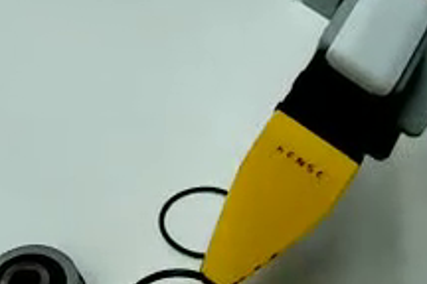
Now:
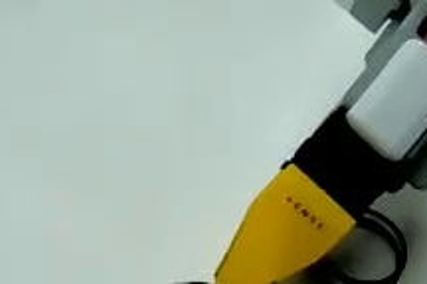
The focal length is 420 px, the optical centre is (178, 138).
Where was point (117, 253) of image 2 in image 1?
[4, 223]
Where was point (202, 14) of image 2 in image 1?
[108, 20]
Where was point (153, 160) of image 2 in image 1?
[42, 148]
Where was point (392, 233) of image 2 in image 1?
hidden
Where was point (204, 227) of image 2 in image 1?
[77, 200]
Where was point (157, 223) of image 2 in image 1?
[38, 198]
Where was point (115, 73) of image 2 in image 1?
[21, 77]
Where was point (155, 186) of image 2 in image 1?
[41, 168]
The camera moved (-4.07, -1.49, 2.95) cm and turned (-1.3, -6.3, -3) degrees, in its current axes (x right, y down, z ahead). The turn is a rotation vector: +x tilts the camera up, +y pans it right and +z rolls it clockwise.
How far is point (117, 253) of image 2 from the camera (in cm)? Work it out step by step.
In image 1: (4, 223)
Lens distortion: too large to triangulate
Estimated depth ≈ 17.2 cm
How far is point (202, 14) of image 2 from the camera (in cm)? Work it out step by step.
In image 1: (108, 20)
Lens distortion: too large to triangulate
Estimated depth ≈ 37.3 cm
